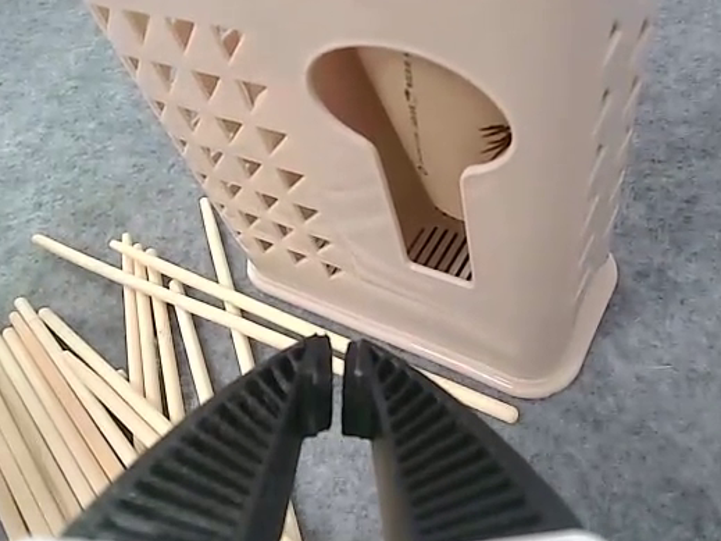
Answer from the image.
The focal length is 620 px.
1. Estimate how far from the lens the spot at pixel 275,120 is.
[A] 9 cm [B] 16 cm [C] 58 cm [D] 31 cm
[B] 16 cm
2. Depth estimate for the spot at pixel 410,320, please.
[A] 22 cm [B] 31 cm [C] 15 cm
[A] 22 cm
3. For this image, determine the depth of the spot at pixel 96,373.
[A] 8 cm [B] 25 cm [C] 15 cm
[B] 25 cm
